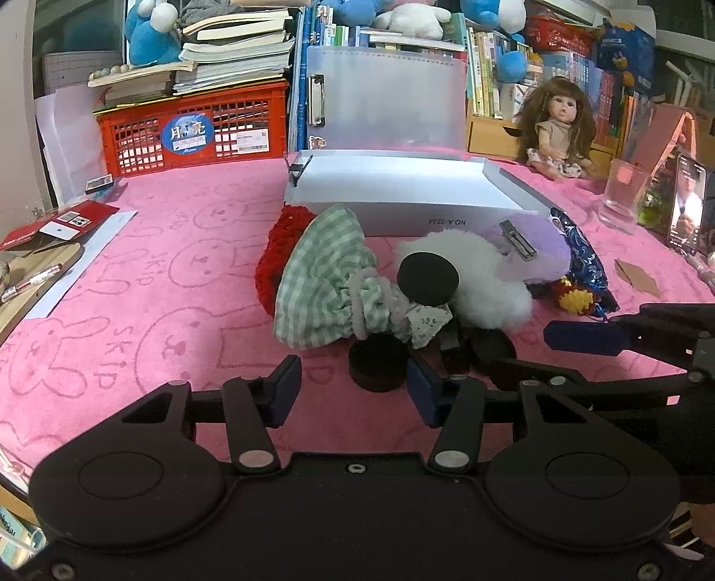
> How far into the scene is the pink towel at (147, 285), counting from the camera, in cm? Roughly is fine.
23 centimeters.
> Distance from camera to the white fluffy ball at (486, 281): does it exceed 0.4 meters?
No.
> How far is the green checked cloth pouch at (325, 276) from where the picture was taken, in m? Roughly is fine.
0.17 meters.
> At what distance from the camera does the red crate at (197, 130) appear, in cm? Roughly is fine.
52 centimeters.
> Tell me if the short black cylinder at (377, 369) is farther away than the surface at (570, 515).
Yes.
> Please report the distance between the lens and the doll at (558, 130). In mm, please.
566 millimeters.
